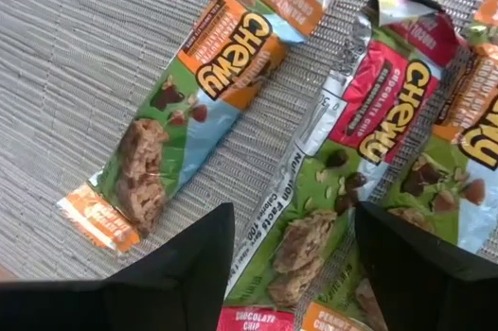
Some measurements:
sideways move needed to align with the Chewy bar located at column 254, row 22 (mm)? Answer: 15 to the left
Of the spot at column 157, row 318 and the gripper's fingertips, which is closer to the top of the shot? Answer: the gripper's fingertips
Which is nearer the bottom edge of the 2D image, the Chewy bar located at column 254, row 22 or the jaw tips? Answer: the jaw tips
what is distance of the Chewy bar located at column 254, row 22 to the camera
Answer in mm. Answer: 107
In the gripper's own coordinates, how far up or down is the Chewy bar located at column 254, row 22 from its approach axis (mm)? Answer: 64 up
